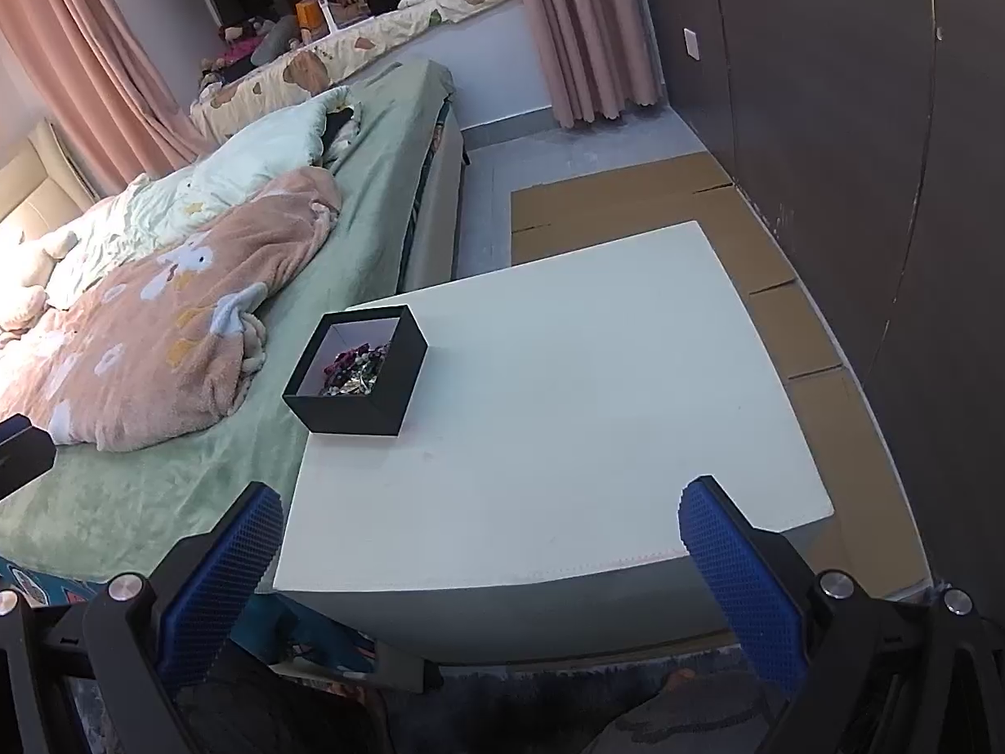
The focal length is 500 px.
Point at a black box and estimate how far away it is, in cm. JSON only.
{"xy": [346, 413], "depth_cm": 45.4}
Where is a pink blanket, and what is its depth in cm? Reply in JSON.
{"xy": [159, 350], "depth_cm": 58.0}
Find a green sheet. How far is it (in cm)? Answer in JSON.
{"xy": [100, 517], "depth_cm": 51.2}
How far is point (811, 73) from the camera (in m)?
0.66
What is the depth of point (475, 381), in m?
0.48
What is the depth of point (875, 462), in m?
0.65
